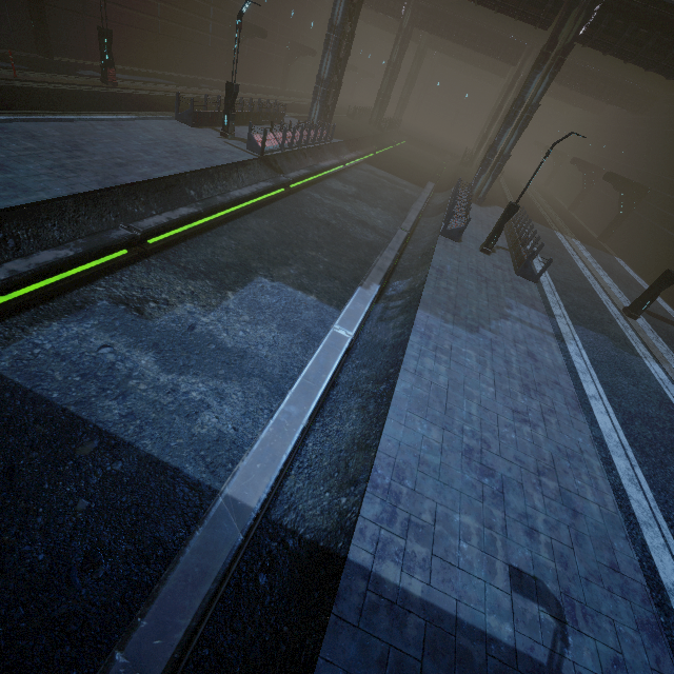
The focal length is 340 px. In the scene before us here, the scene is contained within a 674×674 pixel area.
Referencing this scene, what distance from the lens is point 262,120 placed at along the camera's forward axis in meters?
23.4

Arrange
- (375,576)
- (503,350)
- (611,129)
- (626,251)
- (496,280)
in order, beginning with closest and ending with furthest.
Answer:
1. (375,576)
2. (503,350)
3. (496,280)
4. (626,251)
5. (611,129)

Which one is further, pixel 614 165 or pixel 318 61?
pixel 318 61

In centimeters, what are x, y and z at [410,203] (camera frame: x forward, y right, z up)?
(2405, 522, 951)

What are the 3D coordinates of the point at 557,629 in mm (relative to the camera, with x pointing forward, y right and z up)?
(4727, 3094, -4099)

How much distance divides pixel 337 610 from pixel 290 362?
532 cm

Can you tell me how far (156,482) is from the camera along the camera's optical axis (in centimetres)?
555

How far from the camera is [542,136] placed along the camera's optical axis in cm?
6731

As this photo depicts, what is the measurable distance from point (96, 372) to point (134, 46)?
2909 cm

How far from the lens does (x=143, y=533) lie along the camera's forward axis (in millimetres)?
4992

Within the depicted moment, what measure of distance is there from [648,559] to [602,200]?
3981 cm

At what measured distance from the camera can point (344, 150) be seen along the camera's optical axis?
1135 inches

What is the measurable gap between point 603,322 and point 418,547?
14750 mm

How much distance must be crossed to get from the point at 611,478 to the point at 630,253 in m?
27.5

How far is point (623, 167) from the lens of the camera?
33344 millimetres

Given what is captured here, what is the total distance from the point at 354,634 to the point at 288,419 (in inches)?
130

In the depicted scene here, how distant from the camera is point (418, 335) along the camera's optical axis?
30.6 ft

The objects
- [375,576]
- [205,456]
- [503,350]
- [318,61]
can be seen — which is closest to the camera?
[375,576]

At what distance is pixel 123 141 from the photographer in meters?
13.3

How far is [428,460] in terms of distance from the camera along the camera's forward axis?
622 cm

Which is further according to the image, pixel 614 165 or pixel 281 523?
pixel 614 165

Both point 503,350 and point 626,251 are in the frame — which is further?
point 626,251

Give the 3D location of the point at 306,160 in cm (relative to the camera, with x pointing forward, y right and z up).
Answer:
(2225, -198, 1165)
